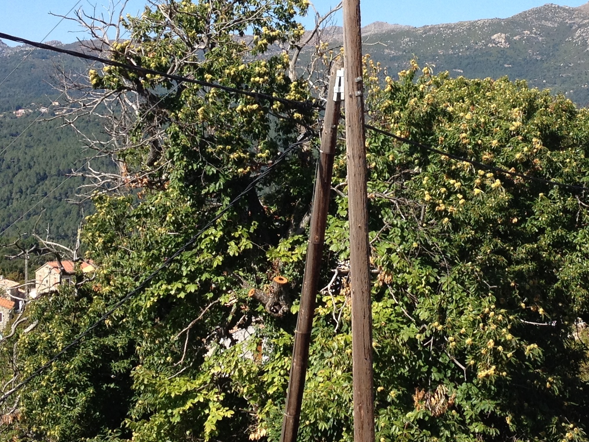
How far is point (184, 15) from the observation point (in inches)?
644

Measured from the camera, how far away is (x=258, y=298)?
16004 millimetres

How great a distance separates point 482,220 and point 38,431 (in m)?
9.88

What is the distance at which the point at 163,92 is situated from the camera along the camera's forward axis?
1620cm

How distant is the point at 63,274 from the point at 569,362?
9.57 metres

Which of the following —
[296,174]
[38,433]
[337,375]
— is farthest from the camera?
[38,433]

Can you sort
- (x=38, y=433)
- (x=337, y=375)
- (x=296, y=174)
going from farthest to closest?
(x=38, y=433) > (x=296, y=174) > (x=337, y=375)

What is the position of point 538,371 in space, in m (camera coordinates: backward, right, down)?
(-15.32, 3.98, 2.45)

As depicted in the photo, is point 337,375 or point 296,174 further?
point 296,174

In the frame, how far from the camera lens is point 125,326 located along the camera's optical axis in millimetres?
16688

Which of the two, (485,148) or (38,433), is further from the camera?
(38,433)

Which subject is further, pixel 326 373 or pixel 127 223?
pixel 127 223

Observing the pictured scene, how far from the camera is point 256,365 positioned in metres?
14.9

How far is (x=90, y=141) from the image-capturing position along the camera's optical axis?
1744cm

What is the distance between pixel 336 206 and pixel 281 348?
248 cm

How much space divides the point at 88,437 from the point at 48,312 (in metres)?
2.44

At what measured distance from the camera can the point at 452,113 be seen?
59.9 feet

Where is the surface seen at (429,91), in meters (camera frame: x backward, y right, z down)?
(-18.96, 2.76, -2.64)

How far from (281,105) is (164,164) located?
8.69 ft

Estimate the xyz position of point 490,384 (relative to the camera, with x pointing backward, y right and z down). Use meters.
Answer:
(-14.08, 2.93, 2.42)

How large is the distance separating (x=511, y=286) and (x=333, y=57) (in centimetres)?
497

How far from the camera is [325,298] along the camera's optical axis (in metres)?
14.8

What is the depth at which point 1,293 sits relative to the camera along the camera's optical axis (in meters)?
79.4
